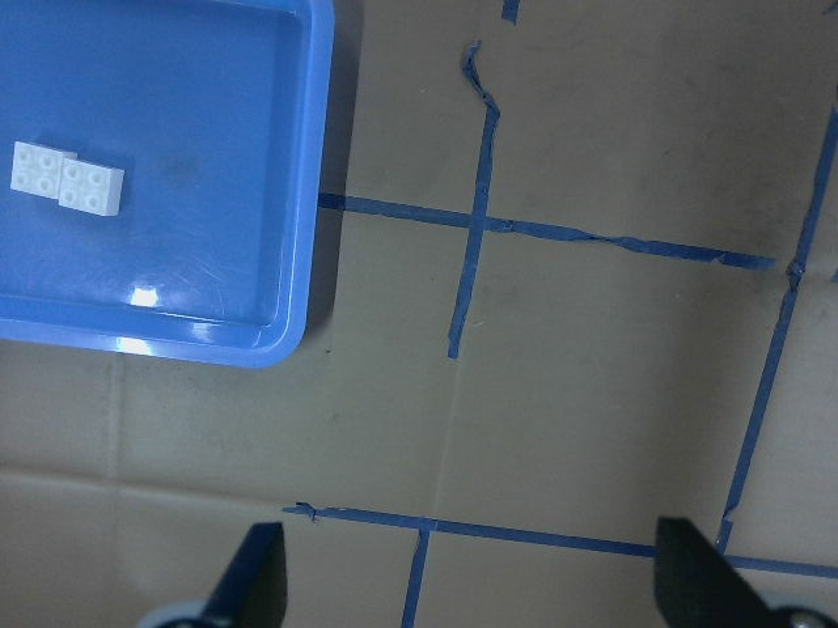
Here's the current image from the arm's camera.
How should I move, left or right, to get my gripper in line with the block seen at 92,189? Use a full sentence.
To center on the block seen at 92,189, the arm must translate left.

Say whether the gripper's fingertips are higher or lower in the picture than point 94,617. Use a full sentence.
The gripper's fingertips are higher in the picture.

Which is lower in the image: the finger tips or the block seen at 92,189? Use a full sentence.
The finger tips are lower in the image.

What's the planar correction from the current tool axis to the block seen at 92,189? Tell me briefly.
Go 234 millimeters left and 114 millimeters up.

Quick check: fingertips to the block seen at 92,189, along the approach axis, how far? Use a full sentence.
The remaining forward travel before the fingers are even with the block seen at 92,189 is 262 millimeters.

